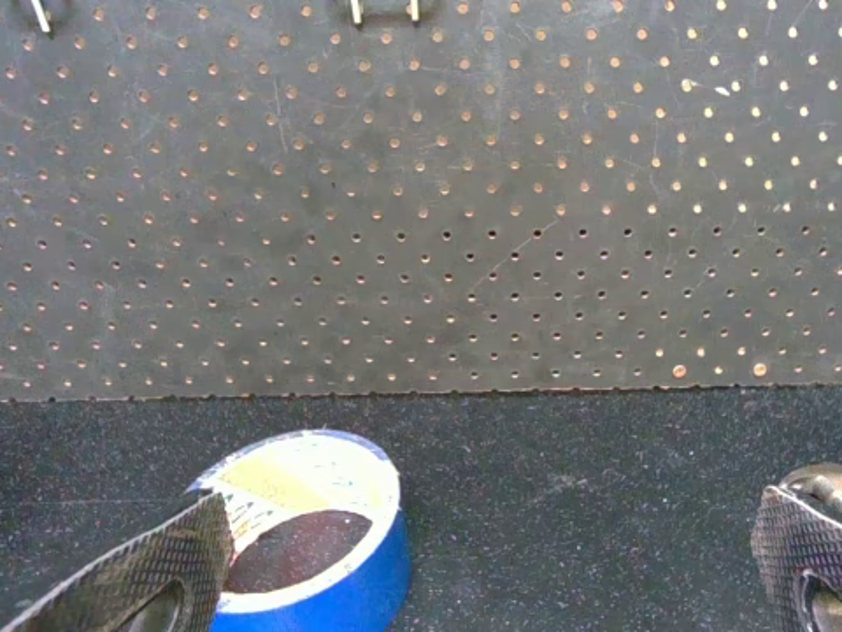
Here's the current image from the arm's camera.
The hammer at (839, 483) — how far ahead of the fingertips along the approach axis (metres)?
Around 0.134 m
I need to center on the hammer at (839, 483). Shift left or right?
Right
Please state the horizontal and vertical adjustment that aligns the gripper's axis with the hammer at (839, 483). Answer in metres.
0.164 m right, 0.125 m down
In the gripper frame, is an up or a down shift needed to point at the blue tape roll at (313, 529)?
Down
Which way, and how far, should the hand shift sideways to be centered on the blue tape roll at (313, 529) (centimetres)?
8.9 cm left
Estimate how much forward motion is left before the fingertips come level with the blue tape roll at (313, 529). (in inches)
Around 4.8 in
